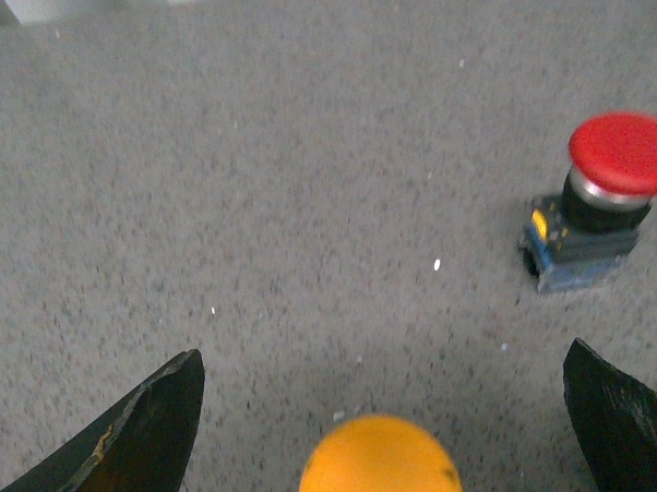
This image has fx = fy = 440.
which closer to hand, the red button seen at (x=631, y=153) or the yellow button seen at (x=378, y=471): The yellow button.
